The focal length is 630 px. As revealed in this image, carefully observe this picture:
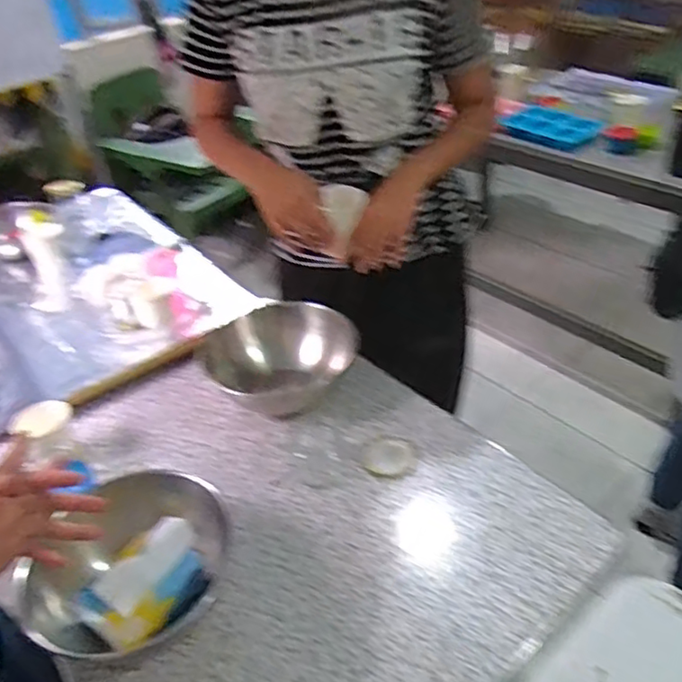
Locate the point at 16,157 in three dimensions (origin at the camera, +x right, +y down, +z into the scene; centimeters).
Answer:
(-112.2, -63.3, 218.0)

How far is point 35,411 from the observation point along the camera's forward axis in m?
0.885

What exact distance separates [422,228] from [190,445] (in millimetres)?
491

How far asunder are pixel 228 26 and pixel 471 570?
791 mm

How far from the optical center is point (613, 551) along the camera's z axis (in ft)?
2.462

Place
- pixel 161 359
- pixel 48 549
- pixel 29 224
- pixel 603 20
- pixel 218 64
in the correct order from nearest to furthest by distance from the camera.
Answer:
1. pixel 48 549
2. pixel 218 64
3. pixel 161 359
4. pixel 29 224
5. pixel 603 20

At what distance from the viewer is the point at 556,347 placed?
6.043 ft

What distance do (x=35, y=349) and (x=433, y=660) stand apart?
0.842 meters

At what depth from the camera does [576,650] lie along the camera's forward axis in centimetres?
61.6

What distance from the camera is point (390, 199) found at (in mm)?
910

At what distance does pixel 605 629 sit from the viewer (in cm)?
63.0

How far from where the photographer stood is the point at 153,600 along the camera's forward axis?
67.7 centimetres

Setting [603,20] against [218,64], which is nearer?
[218,64]

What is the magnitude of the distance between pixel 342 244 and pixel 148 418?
408 mm

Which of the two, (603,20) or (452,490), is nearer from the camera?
(452,490)

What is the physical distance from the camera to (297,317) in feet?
3.330

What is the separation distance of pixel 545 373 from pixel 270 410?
3.755 feet

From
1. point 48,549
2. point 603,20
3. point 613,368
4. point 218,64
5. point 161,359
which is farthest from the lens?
point 603,20

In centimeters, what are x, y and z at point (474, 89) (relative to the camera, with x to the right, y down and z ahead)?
(19.7, -37.1, 92.9)

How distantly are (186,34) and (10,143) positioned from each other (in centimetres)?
154.8

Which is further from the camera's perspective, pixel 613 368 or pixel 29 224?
pixel 613 368

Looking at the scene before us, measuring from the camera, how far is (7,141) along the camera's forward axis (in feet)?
6.946

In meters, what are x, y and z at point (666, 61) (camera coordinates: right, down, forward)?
(1.210, -1.039, 2.345)
